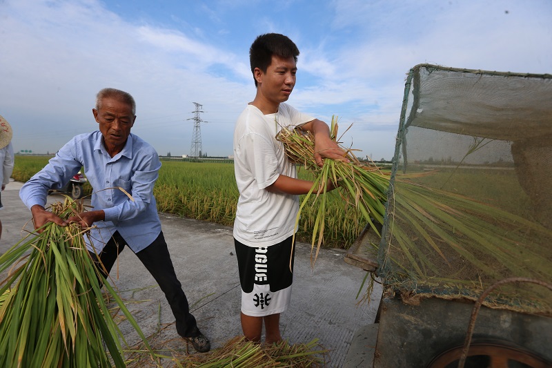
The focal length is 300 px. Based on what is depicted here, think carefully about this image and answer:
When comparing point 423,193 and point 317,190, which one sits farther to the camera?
point 317,190

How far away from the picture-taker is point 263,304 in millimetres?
1545

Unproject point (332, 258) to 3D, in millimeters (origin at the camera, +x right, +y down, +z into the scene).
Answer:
(671, 878, 3510)

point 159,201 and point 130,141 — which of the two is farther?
point 159,201

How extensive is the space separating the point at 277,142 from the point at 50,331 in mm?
1172

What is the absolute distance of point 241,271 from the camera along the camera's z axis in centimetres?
159

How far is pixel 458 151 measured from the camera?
3.06 feet

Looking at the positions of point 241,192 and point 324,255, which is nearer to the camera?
point 241,192

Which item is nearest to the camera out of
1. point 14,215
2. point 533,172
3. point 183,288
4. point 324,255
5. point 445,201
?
point 533,172

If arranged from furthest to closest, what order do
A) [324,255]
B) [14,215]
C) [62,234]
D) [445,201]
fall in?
[14,215] > [324,255] > [62,234] > [445,201]

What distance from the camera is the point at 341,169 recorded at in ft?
4.26

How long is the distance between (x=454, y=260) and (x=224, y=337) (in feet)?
5.46

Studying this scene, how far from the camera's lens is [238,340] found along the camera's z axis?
1.60m

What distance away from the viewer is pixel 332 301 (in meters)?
2.56

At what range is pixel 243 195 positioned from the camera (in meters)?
1.50

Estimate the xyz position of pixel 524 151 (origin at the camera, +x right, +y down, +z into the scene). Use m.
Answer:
(0.71, -0.09, 0.85)

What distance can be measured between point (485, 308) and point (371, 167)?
2.32 feet

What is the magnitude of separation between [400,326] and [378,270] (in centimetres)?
19

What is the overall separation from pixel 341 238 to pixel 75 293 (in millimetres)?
3248

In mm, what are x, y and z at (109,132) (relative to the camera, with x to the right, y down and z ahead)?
(-917, -285, 1638)

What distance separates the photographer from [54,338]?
3.49 ft

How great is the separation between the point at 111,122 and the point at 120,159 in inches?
10.3

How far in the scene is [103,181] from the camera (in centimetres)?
182
